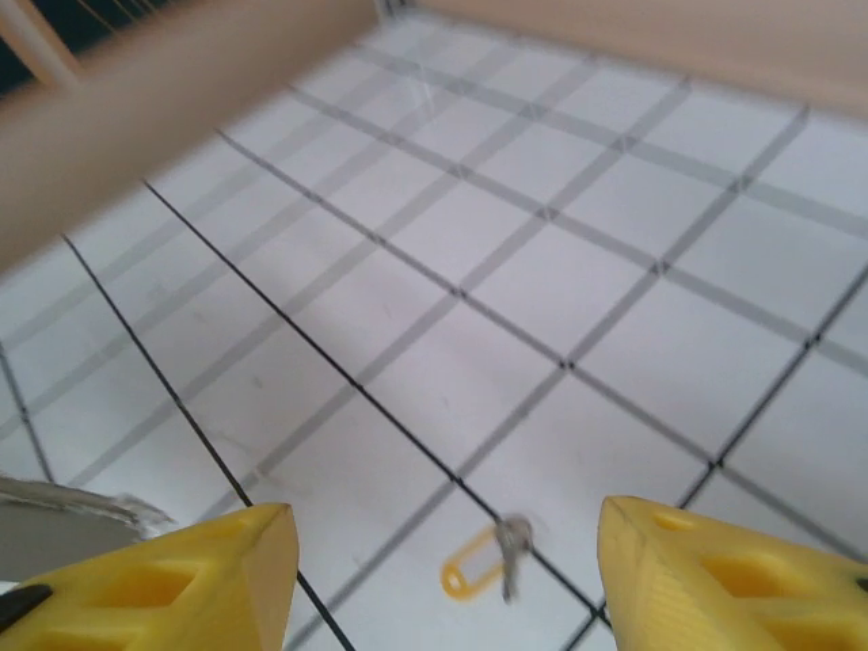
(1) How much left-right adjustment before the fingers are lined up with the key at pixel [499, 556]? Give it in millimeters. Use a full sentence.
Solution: For the fingers to line up with the key at pixel [499, 556], the hand should shift 32 mm right.
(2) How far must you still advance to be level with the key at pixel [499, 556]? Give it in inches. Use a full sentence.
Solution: Measured along the approach axis, the fingertips are short of the key at pixel [499, 556] by 5.1 in.
